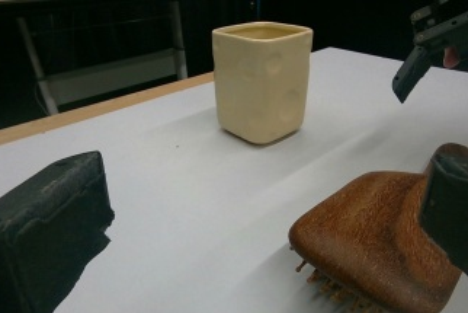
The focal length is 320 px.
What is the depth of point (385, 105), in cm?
43.4
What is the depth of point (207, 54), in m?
1.908
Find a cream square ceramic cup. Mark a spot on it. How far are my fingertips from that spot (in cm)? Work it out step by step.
Where the fingertips would meet: pixel (270, 180), depth ≈ 11.2 cm
Cream square ceramic cup: pixel (260, 48), depth ≈ 27.9 cm
Forward = object depth - fingertip depth = 27.9 - 11.2 = 16.7 cm
Right of the fingertips ≈ 0.6 cm
Down from the fingertips ≈ -11.4 cm
Straight-line distance = √(forward² + right² + down²) = √(16.7² + 0.6² + (-11.4)²) = 20.2 cm
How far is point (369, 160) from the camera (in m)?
0.320
